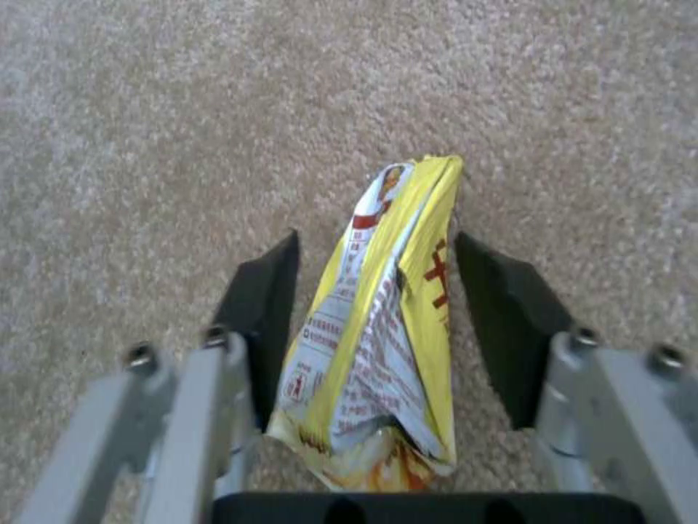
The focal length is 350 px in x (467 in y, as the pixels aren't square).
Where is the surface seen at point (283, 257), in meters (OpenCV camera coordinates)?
(-0.021, -0.001, 0.110)

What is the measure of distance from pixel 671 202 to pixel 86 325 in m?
0.26

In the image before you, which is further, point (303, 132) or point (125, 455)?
point (303, 132)

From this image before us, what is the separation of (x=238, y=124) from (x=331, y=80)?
54mm

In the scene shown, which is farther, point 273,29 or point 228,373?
point 273,29

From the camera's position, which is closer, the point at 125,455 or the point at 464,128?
the point at 125,455

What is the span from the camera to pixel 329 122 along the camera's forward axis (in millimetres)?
181

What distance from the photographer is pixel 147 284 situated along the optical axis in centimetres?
17.6

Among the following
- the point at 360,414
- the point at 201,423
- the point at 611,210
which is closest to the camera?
the point at 201,423

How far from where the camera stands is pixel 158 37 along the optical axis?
0.24 metres

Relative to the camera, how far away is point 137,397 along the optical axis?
72 mm

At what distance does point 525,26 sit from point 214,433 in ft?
0.63

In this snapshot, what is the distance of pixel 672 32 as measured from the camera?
156 mm

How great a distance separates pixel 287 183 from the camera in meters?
0.17

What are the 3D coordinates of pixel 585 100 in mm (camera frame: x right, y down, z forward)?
(104, -54, 155)

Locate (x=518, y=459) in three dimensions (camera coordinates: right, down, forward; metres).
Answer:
(0.059, 0.052, 0.124)

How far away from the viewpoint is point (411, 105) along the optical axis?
0.17 m

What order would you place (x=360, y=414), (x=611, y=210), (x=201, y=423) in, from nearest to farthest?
(x=201, y=423) → (x=360, y=414) → (x=611, y=210)

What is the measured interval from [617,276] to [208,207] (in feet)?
0.60

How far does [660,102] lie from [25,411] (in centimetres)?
30.8

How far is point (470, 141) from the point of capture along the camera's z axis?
160 mm

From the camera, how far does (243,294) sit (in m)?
0.09
